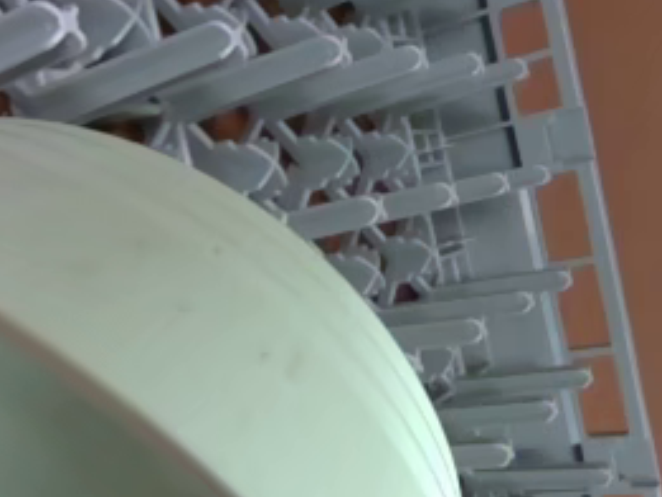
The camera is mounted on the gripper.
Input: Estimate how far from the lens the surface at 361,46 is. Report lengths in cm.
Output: 40.0 centimeters
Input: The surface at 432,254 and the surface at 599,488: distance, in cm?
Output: 16.9 centimeters
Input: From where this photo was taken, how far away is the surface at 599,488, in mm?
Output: 453 millimeters
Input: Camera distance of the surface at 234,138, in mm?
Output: 345 millimeters
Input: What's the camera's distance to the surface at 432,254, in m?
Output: 0.436 meters
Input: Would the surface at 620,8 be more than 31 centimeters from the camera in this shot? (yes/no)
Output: Yes
